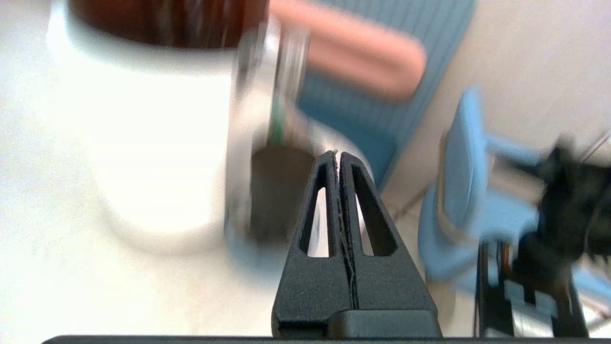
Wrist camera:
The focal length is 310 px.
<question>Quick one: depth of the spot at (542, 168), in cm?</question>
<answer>About 44.8 cm from the camera.</answer>
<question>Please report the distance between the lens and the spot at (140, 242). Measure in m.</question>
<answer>I'd estimate 0.394 m.</answer>
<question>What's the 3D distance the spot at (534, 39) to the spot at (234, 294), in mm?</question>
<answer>About 1154 mm.</answer>
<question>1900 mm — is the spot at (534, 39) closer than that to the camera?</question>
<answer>yes</answer>
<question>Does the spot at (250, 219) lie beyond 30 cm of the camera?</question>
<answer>yes</answer>
